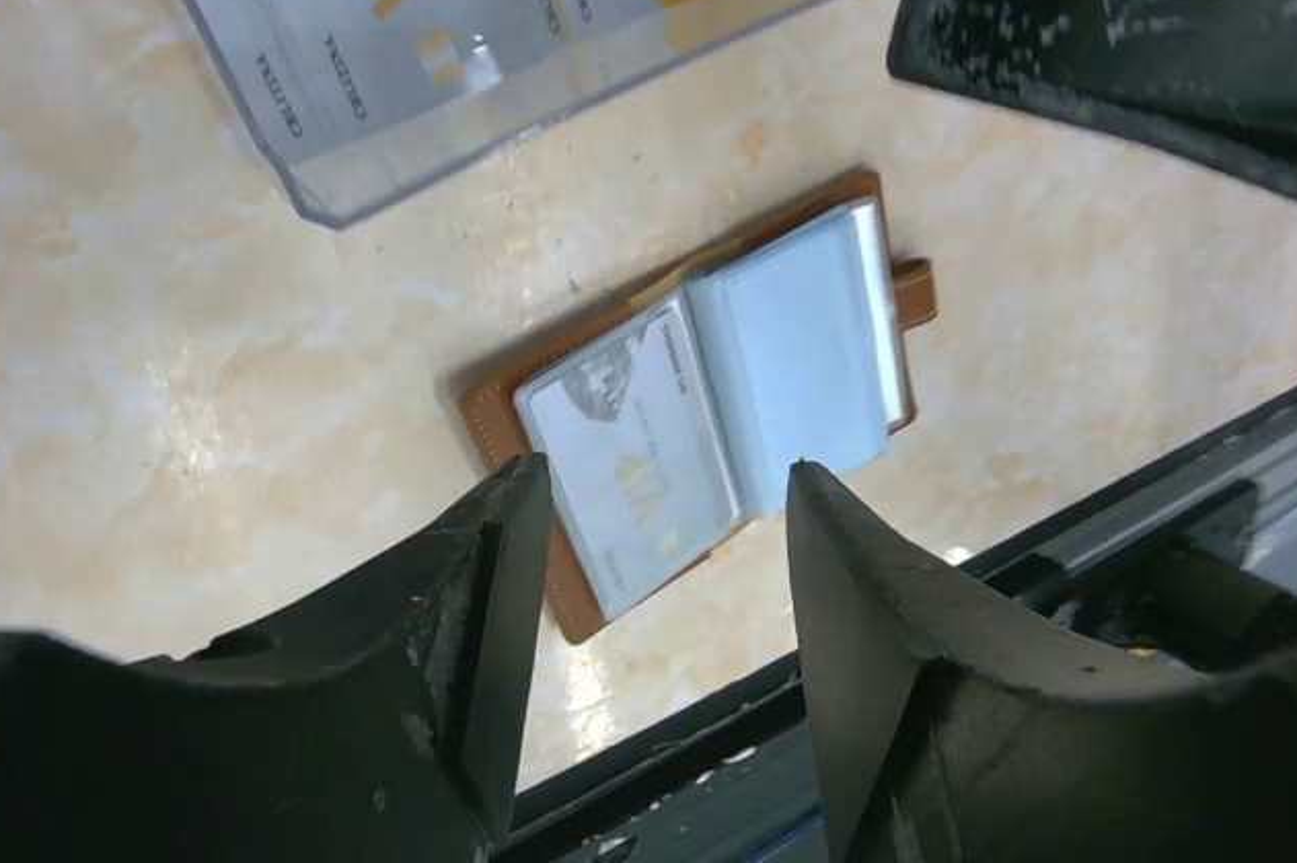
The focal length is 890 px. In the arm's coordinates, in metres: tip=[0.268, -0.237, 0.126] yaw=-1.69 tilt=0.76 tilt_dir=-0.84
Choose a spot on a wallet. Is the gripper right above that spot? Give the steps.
Wallet: pixel (759, 268)
Going straight down, the gripper lands at: (441, 327)
Error right in the image: about 0.097 m
Error up in the image: about 0.009 m
Image right, in the arm's axes = (cos(yaw), sin(yaw)) = (cos(-1.69), sin(-1.69)) = (-0.119, -0.993)
Image up, in the arm's axes = (-sin(yaw), cos(yaw)) = (0.993, -0.119)
Move = error right * image right + error up * image up = 0.097 * (-0.119, -0.993) + 0.009 * (0.993, -0.119) = (-0.003, -0.097) m
Goal = tip + move = (0.268, -0.237) + (-0.003, -0.097) = (0.265, -0.334) m
Distance to move = sqrt((-0.003)^2 + (-0.097)^2) = 0.097 m
Lined up (within 0.02 m)? 0.097 >= 0.02, so no
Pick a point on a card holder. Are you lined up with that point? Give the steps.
Card holder: pixel (492, 381)
Going straight down, the gripper lands at: (441, 327)
Error right in the image: about 0.011 m
Error up in the image: about -0.015 m
Image right, in the arm's axes = (cos(yaw), sin(yaw)) = (cos(-1.69), sin(-1.69)) = (-0.119, -0.993)
Image up, in the arm's axes = (-sin(yaw), cos(yaw)) = (0.993, -0.119)
Move = error right * image right + error up * image up = 0.011 * (-0.119, -0.993) + (-0.015) * (0.993, -0.119) = (-0.016, -0.009) m
Goal = tip + move = (0.268, -0.237) + (-0.016, -0.009) = (0.252, -0.246) m
Distance to move = sqrt((-0.016)^2 + (-0.009)^2) = 0.018 m
Lined up (within 0.02 m)? 0.018 < 0.02, so yes
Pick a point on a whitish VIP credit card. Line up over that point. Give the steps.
Whitish VIP credit card: pixel (613, 409)
Going straight down, the gripper lands at: (441, 327)
Error right in the image: about 0.047 m
Error up in the image: about -0.030 m
Image right, in the arm's axes = (cos(yaw), sin(yaw)) = (cos(-1.69), sin(-1.69)) = (-0.119, -0.993)
Image up, in the arm's axes = (-sin(yaw), cos(yaw)) = (0.993, -0.119)
Move = error right * image right + error up * image up = 0.047 * (-0.119, -0.993) + (-0.030) * (0.993, -0.119) = (-0.035, -0.043) m
Goal = tip + move = (0.268, -0.237) + (-0.035, -0.043) = (0.233, -0.280) m
Distance to move = sqrt((-0.035)^2 + (-0.043)^2) = 0.055 m
Lined up already (within 0.02 m)? 0.055 >= 0.02, so no
